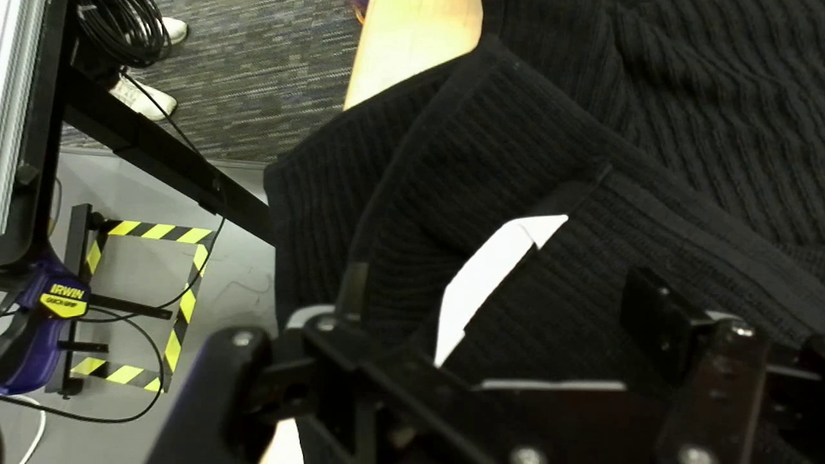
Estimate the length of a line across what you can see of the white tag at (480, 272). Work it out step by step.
Actual span ≈ 1.5 cm
Edge pixels: (467, 261), (497, 287)
Span in pixels = √((497 − 467)² + (287 − 261)²) = 40 px
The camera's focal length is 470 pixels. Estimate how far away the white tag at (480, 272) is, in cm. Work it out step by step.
Depth = focal length × actual span / span in pixels = 470 × 1.5 / 40 = 17.6 cm
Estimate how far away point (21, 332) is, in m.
0.450
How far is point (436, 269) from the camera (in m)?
0.205
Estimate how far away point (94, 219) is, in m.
1.523
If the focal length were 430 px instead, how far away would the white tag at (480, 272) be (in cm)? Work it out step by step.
Depth = focal length × actual span / span in pixels = 430 × 1.5 / 40 = 16.1 cm
